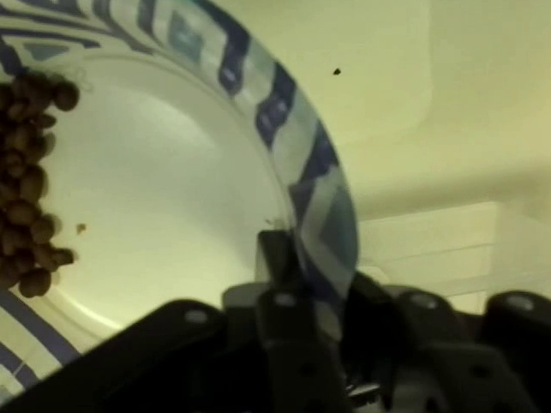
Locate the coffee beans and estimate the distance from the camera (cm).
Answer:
(10,182), 18.8 cm

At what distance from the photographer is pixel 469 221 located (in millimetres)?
476

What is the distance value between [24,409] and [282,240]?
83mm

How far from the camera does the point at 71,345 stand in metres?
0.205

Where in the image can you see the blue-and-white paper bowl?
(155, 182)

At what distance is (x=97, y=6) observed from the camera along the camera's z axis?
127mm

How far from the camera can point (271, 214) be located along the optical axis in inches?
6.92

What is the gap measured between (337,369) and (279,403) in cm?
1.4

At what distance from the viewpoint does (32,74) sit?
17.3 cm

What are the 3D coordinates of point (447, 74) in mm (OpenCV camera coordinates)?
(105, -82, 412)

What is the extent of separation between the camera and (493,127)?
0.441 metres

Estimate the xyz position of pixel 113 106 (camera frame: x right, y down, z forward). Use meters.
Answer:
(-0.047, -0.029, 0.179)

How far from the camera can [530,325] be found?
0.125m

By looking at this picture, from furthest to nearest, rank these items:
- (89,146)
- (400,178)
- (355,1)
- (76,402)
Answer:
(400,178) > (355,1) > (89,146) > (76,402)

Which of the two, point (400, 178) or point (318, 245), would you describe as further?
point (400, 178)

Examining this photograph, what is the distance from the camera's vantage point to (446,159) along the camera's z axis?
0.445 metres

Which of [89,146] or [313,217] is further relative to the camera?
[89,146]

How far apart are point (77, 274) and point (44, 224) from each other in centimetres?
2.1

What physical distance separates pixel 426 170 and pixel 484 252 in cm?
9.1
